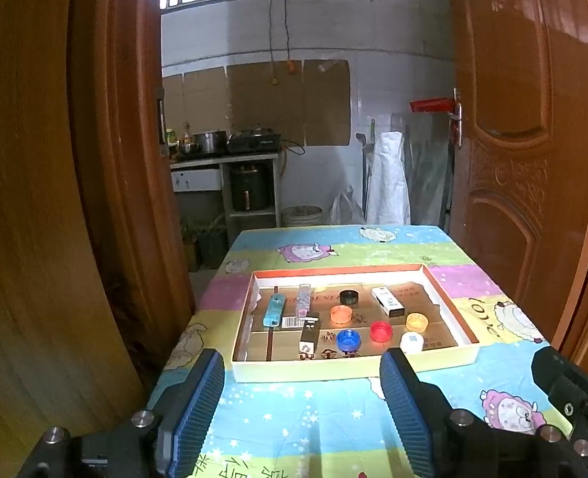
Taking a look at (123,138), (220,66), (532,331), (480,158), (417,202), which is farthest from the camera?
(220,66)

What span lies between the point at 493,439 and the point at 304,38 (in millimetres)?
2514

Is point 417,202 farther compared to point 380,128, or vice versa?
point 380,128

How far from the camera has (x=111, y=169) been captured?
1.027 ft

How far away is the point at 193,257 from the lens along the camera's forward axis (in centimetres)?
205.8

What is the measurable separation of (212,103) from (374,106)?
47.10 inches

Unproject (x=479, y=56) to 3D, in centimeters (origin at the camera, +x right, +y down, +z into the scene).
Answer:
(65.5, -68.2, 88.7)

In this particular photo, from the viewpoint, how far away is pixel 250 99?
7.225ft

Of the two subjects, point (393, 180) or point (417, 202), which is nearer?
point (393, 180)

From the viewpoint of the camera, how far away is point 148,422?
0.071 meters

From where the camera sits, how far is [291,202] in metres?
2.427

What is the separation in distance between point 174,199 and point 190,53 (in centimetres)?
220.8

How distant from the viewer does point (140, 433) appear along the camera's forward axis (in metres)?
0.066

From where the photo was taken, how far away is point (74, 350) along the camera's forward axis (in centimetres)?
22.0

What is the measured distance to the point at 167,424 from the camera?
7.1 centimetres

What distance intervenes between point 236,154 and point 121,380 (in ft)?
5.593

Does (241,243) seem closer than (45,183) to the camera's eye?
No

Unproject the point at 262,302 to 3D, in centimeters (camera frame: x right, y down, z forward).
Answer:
(-5.0, 10.1, 50.7)

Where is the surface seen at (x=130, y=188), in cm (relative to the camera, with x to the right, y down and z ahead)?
(-19.2, -6.3, 34.2)

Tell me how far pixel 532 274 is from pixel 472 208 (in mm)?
465

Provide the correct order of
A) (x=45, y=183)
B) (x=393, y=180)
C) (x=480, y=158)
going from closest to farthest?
(x=45, y=183) → (x=480, y=158) → (x=393, y=180)

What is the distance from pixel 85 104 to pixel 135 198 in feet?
0.434

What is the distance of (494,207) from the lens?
3.069 ft
